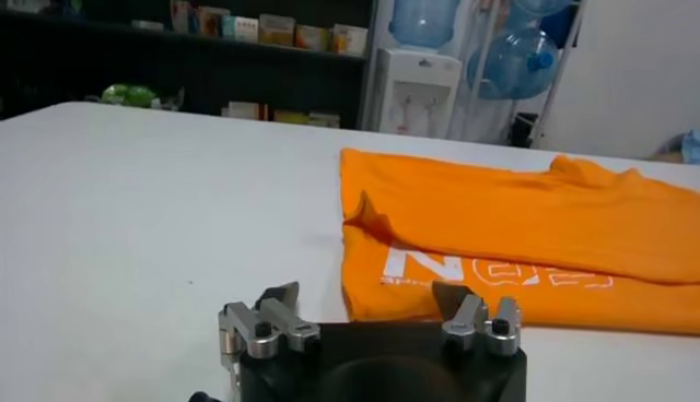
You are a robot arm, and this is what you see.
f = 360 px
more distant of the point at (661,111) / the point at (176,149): the point at (661,111)
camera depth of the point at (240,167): 412 millimeters
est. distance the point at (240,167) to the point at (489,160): 370 millimeters
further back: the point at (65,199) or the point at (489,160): the point at (489,160)
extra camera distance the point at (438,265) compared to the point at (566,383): 82 millimeters
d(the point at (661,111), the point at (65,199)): 2580 millimeters
